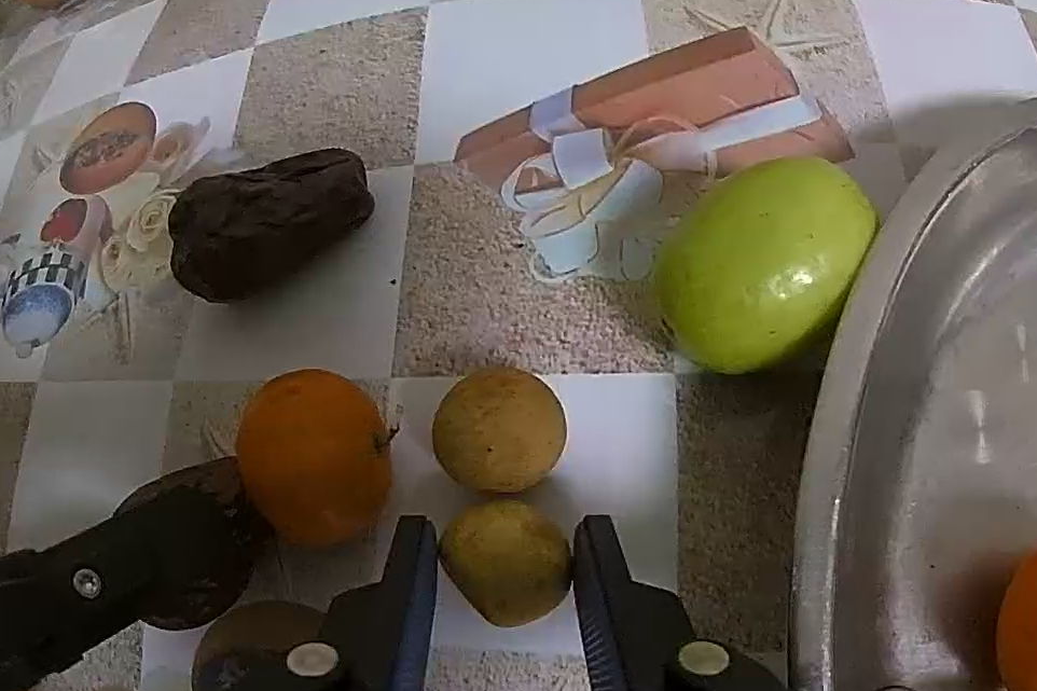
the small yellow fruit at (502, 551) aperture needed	2.2 centimeters.
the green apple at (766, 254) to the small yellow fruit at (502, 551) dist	7.3 centimeters.
